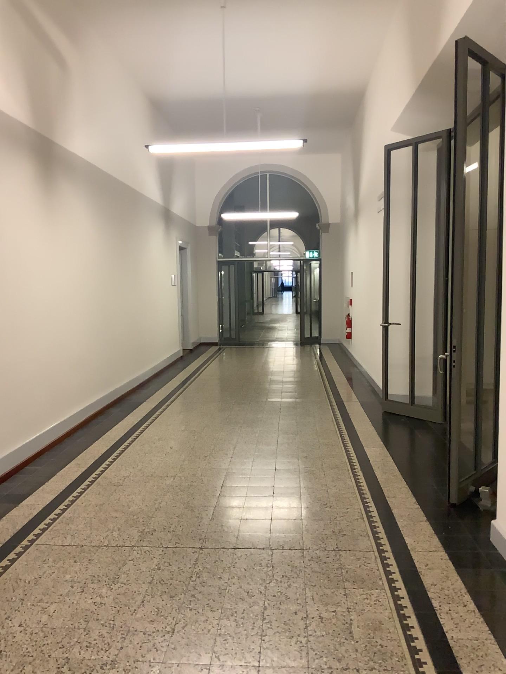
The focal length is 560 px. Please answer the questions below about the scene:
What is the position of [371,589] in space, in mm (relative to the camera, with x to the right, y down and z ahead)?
(596, 1298, 2791)

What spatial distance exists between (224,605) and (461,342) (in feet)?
7.45

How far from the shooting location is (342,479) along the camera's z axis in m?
4.32

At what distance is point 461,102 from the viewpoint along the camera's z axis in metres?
4.01

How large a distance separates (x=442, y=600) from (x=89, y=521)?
7.11 feet

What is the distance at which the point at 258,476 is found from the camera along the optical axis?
4395 mm

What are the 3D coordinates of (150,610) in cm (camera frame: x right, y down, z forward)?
(-48, 132, 263)

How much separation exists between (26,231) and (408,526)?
387cm

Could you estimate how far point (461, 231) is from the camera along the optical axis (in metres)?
3.78

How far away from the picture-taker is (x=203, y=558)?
3.12 metres

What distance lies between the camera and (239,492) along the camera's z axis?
4.09m

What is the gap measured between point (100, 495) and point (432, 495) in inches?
93.7

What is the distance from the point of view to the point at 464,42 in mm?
3975

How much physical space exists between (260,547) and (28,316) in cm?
298

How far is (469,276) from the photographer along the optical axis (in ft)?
12.3

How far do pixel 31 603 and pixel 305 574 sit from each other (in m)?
1.37

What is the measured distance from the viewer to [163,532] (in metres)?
3.45

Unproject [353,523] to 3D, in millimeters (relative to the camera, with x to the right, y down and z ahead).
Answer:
(641, 1231, 3545)
